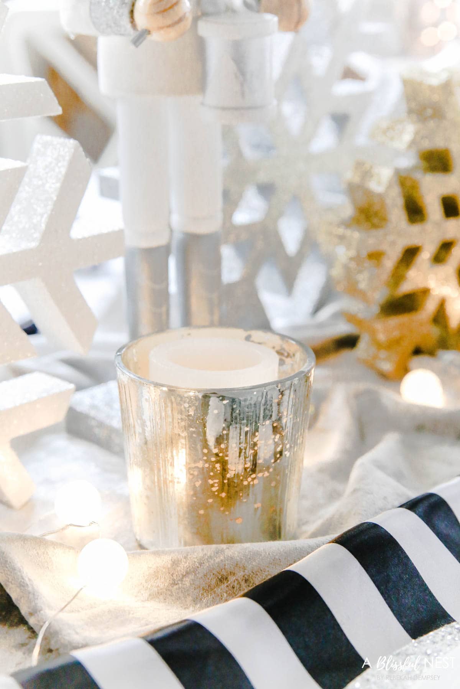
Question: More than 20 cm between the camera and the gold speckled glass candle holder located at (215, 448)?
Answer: Yes

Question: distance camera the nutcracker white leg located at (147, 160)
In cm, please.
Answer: I'd say 49.5 cm.

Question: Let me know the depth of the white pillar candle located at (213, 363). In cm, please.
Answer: The white pillar candle located at (213, 363) sits about 44.2 cm away.

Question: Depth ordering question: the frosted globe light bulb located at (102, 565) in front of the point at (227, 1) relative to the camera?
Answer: Yes

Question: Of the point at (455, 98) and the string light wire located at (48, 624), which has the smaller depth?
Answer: the string light wire located at (48, 624)

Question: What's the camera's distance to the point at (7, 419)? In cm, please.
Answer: Around 44.4 cm.

